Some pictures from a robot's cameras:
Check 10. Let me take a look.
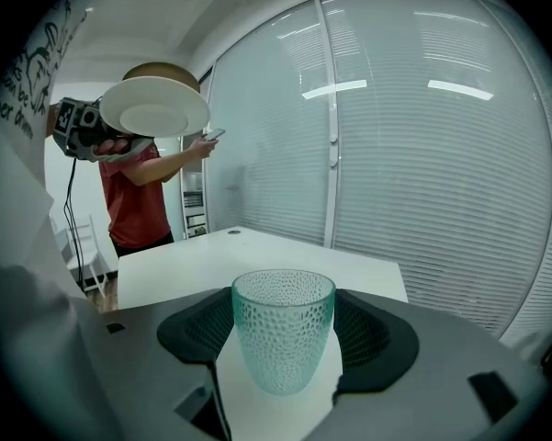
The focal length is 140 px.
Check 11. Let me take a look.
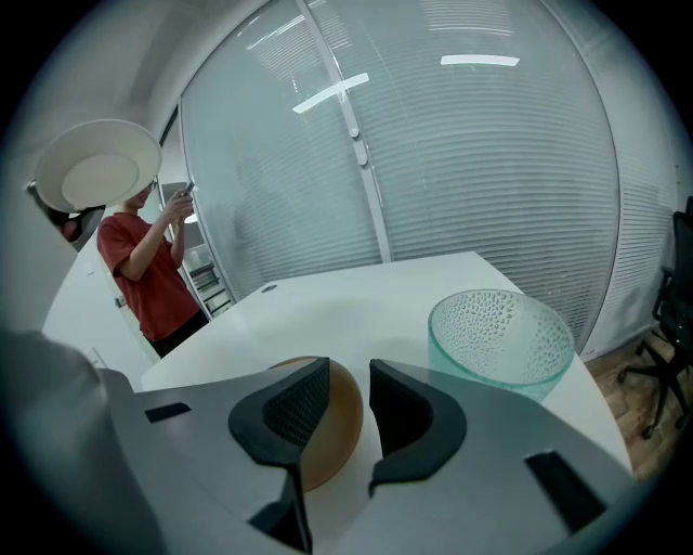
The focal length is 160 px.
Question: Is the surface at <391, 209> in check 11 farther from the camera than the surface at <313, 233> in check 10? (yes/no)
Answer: No

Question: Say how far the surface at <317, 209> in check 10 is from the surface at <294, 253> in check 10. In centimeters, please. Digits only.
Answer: 23.9

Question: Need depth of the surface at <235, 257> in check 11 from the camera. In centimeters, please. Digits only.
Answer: 87.0

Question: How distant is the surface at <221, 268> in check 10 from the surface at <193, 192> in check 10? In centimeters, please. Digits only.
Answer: 231.6

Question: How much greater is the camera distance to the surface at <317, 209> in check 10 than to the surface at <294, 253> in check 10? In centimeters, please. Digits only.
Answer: 13.1

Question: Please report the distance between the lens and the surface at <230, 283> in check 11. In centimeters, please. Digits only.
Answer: 100.3

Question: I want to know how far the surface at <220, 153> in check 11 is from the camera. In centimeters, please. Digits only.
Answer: 61.5

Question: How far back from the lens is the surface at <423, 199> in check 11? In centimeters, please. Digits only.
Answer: 45.5

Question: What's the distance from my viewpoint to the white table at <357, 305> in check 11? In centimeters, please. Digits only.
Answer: 30.5

